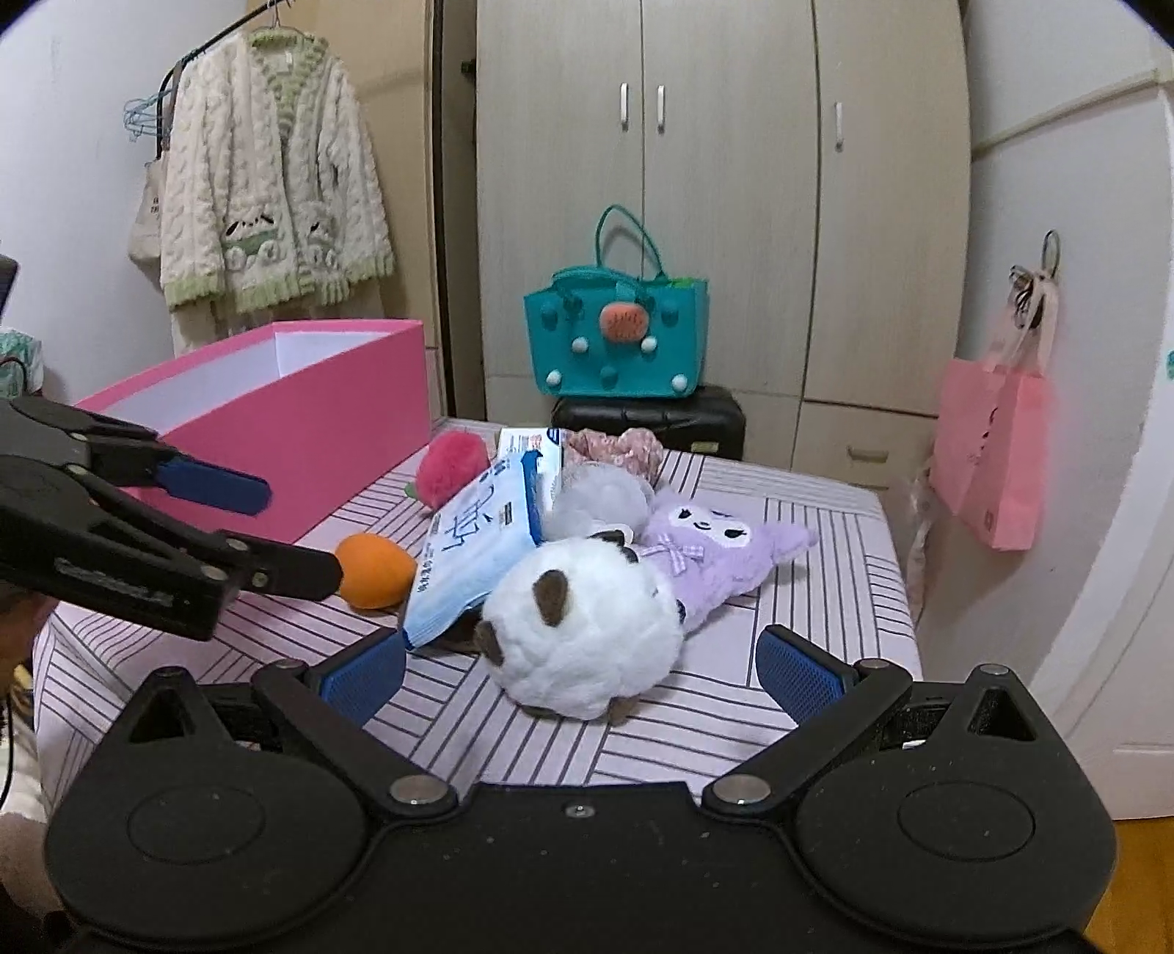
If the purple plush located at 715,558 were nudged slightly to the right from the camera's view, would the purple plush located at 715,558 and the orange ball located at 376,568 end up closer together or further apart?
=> further apart
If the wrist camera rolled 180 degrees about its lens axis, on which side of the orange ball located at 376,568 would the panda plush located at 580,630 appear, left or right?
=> left
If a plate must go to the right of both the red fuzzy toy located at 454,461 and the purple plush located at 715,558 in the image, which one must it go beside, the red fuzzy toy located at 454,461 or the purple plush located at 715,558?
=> the purple plush
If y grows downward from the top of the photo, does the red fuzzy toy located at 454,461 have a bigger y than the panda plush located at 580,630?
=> no
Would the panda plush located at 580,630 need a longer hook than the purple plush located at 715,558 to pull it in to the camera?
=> no
